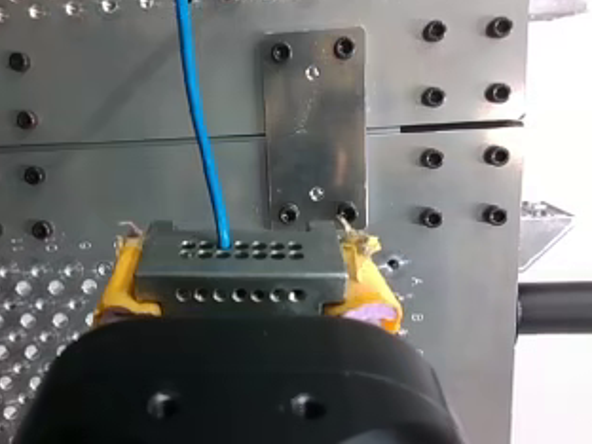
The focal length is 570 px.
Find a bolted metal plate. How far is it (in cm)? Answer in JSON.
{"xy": [312, 59], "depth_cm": 30.3}
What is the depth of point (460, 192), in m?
0.310
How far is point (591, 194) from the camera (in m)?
0.324
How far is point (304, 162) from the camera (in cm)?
31.6
